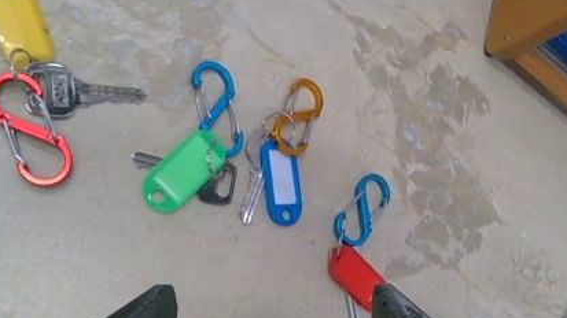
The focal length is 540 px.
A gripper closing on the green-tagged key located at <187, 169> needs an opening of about 2.2 cm.
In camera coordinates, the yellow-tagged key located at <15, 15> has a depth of 23.4 cm.
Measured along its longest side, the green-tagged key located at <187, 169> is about 4.9 cm.
